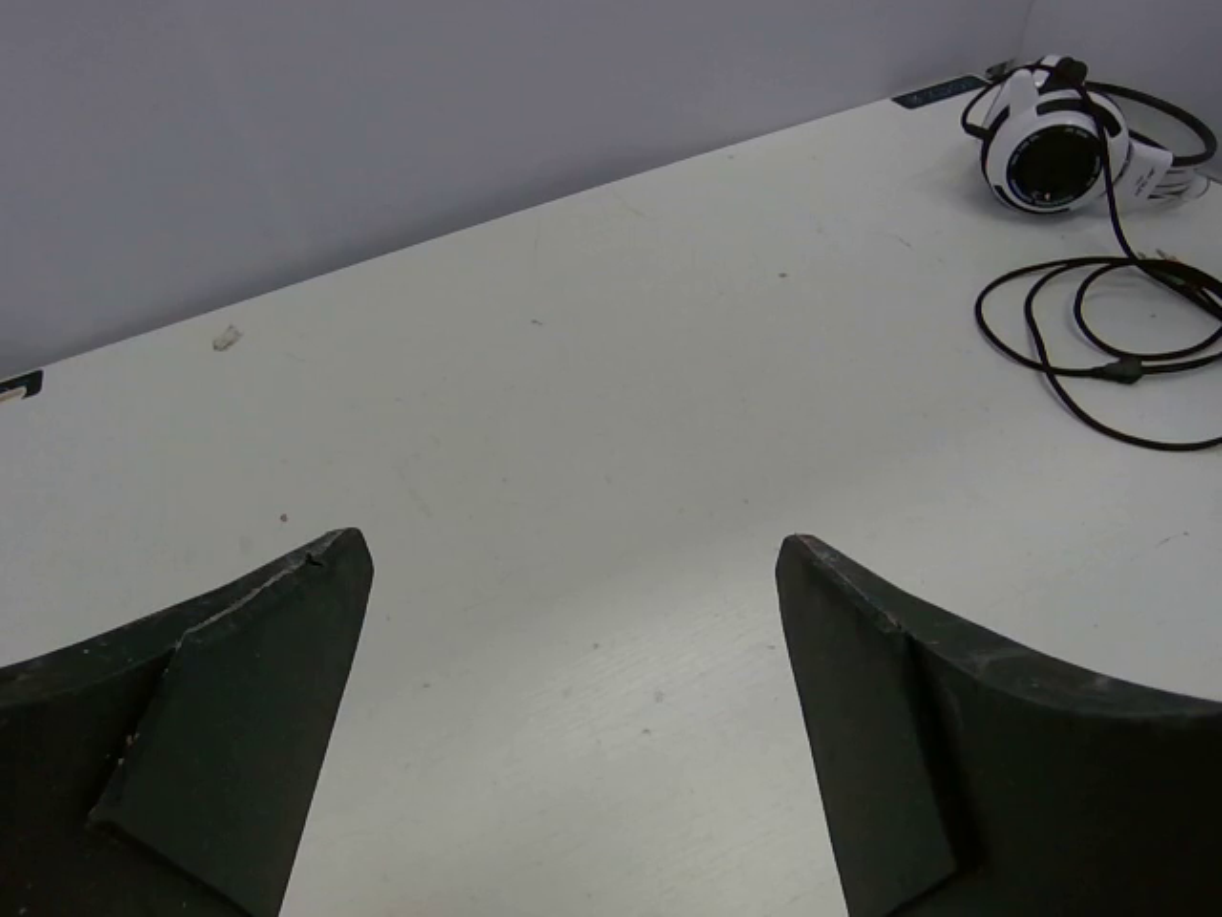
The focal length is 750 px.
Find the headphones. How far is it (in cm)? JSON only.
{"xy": [1041, 151], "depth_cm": 58.5}
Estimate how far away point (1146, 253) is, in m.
0.59
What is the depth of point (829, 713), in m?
0.12
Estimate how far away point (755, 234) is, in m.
0.66
